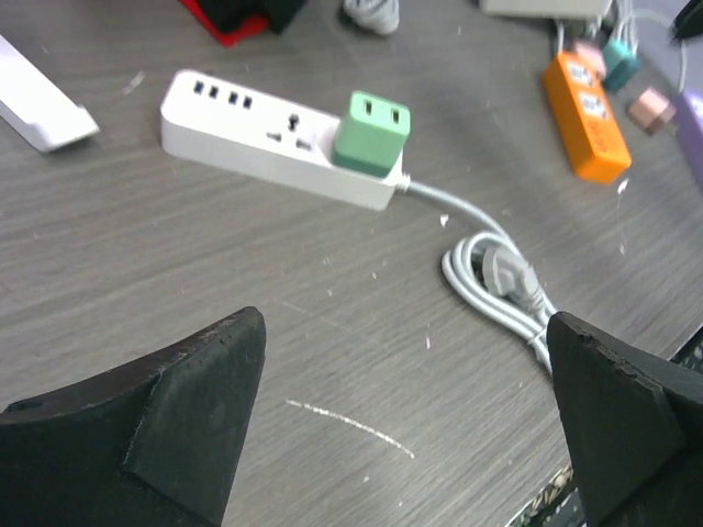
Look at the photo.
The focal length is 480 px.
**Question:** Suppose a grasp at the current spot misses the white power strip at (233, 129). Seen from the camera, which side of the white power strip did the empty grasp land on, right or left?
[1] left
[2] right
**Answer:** 2

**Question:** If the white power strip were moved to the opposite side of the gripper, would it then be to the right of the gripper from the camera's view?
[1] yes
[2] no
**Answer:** 1

